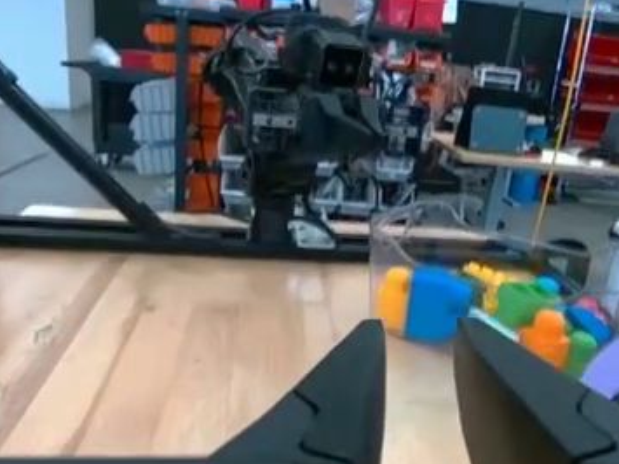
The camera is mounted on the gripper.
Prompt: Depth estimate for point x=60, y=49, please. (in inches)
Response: 191.0

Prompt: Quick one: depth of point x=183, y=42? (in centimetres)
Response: 244.8

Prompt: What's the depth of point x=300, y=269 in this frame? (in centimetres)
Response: 71.1

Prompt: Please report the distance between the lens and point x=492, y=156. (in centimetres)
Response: 226.2

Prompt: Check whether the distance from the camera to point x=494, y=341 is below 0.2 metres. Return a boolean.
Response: True

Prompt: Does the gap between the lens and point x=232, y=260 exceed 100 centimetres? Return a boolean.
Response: False

